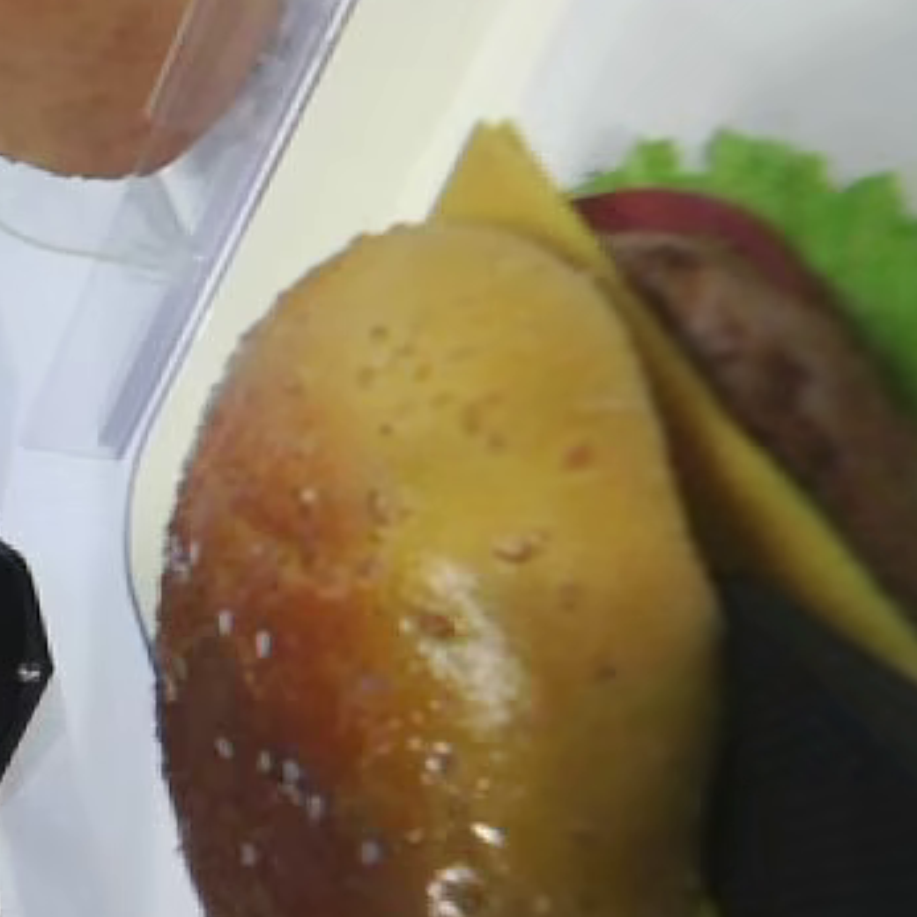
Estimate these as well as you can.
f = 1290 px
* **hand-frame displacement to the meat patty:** Right by 49 mm, up by 22 mm, forward by 12 mm
